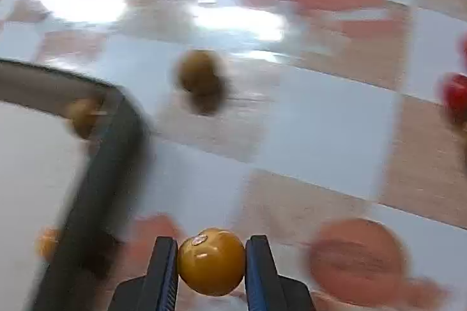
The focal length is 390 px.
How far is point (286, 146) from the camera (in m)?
0.206
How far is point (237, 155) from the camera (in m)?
0.212
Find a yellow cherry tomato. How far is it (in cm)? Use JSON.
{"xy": [213, 257], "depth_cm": 11.6}
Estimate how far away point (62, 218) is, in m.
0.186
